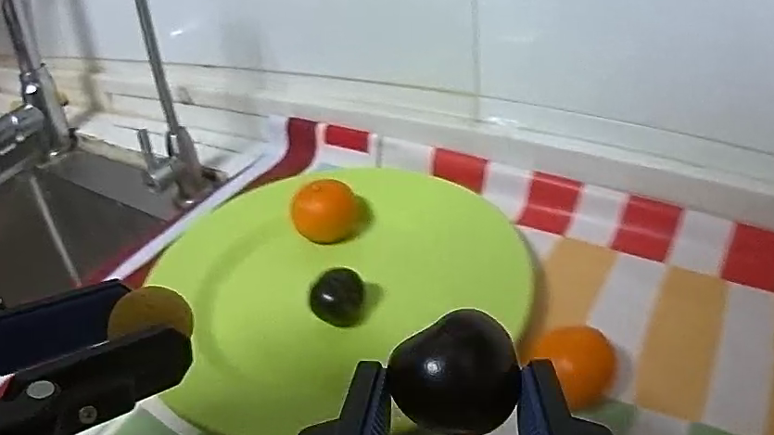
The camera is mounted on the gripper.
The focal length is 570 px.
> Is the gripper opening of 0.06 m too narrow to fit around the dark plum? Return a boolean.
false
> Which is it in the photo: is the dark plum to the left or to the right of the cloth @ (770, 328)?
left
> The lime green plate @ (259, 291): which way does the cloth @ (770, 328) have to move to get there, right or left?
left
